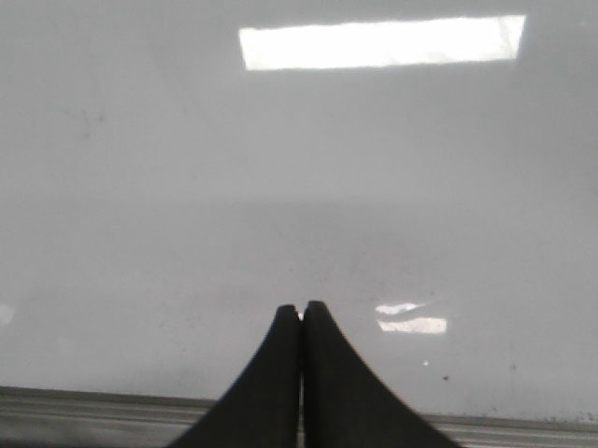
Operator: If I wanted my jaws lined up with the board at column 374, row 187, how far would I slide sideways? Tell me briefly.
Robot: Best guess: 3.1cm right.
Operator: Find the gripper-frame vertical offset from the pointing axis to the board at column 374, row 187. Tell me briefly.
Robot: Approximately 1.4cm up.
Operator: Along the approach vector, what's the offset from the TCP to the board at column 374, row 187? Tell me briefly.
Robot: Looks like 8.5cm.
